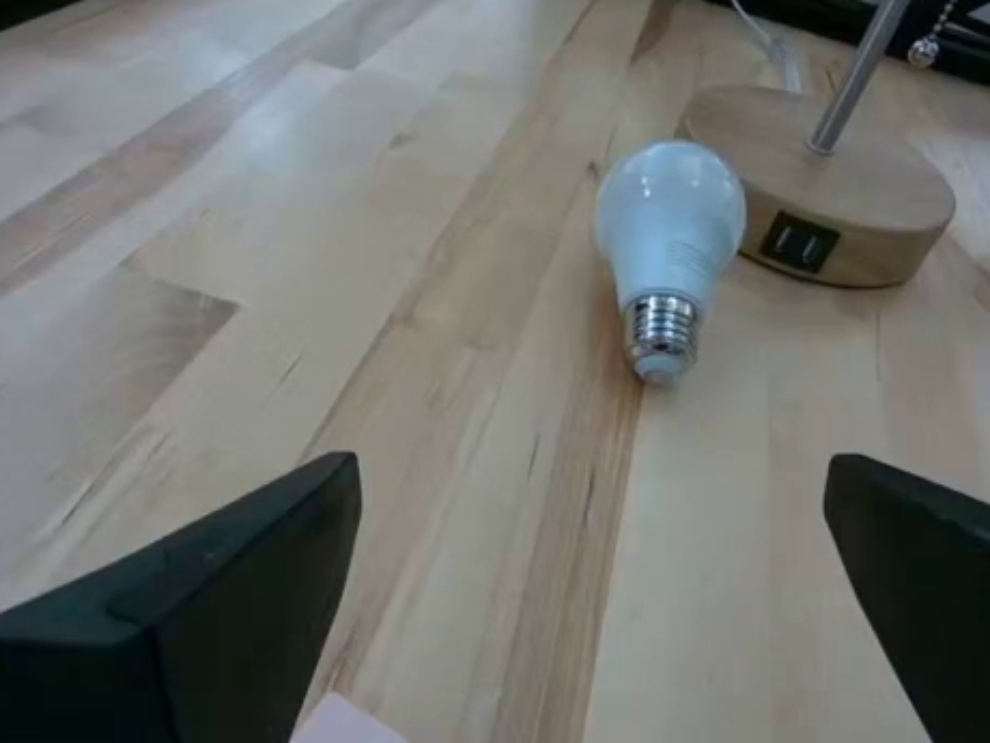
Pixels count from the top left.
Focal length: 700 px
### Planning a pinch grasp: is the small white pear-shaped lightbulb at (670, 235) narrower than the 2 cm finger gap?
(1) No
(2) Yes
1

### Say the depth of the small white pear-shaped lightbulb at (670, 235).
(1) 61.8 cm
(2) 39.1 cm
(3) 24.8 cm
3

